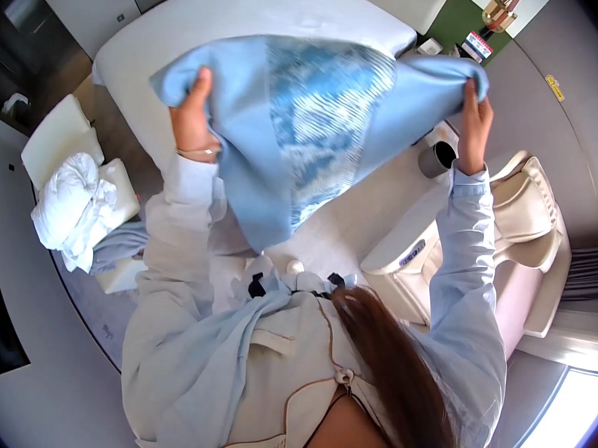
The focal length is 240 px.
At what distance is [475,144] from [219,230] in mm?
944

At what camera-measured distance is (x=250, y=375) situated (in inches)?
7.44

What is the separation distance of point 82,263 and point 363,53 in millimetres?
1469

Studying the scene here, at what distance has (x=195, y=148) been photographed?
240 mm

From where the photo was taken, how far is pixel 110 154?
144.4 cm

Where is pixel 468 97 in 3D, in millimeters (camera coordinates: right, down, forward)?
(246, -180, 234)

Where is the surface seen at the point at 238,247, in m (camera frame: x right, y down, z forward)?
(-0.264, 0.103, 0.998)

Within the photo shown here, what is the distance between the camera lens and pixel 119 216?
94.2 centimetres

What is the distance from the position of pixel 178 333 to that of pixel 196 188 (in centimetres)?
17.1

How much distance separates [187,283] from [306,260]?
1.16 metres

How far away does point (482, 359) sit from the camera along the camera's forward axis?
0.17 m

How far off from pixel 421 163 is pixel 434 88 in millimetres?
1443

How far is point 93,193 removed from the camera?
0.86 m

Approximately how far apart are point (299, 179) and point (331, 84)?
0.622ft

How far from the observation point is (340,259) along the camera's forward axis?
1421 mm

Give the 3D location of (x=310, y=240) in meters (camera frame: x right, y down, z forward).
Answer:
(0.069, 0.099, 1.447)

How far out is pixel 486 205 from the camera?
266mm

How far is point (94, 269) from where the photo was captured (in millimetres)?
938
